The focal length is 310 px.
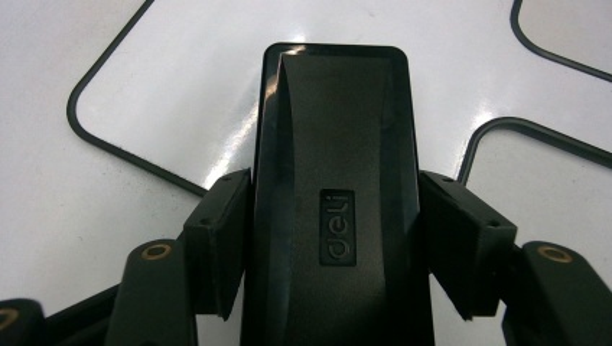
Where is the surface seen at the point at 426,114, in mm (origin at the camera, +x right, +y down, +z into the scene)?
(51, -25, 132)

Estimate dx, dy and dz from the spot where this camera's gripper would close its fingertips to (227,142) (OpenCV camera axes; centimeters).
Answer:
(-4.2, -2.0, 1.4)

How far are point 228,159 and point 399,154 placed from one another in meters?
0.068

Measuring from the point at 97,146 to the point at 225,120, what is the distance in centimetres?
5.3

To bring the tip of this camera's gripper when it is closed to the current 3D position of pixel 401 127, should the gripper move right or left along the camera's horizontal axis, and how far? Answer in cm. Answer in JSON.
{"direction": "right", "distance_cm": 1.8}

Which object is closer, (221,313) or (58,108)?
(221,313)

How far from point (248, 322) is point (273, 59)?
0.073 meters

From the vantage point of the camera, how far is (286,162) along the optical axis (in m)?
0.084

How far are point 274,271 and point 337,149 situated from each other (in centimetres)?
3.6

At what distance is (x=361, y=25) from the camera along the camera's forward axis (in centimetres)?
14.7

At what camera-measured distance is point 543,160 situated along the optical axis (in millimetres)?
129

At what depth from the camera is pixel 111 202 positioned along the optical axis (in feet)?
0.399

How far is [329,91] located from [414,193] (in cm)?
3.7

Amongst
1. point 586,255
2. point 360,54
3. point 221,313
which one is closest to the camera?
point 221,313

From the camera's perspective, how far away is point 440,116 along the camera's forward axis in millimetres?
132

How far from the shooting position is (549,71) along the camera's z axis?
140 millimetres

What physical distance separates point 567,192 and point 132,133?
179mm

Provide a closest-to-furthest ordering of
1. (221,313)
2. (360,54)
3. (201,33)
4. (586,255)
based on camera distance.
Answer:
(221,313), (360,54), (586,255), (201,33)

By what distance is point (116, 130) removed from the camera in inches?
5.05

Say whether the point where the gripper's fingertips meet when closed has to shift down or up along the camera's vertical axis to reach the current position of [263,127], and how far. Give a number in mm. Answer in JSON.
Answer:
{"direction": "up", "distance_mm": 20}

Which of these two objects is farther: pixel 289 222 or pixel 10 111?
pixel 10 111

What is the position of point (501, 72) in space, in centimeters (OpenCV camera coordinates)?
(8.8, -4.5, 14.0)

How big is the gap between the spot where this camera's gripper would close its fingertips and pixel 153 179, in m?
0.071

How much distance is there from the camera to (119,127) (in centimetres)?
12.9

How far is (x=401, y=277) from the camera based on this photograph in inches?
3.03

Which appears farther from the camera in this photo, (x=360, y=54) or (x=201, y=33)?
(x=201, y=33)

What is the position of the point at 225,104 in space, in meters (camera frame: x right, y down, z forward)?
(-0.034, -0.029, 0.132)
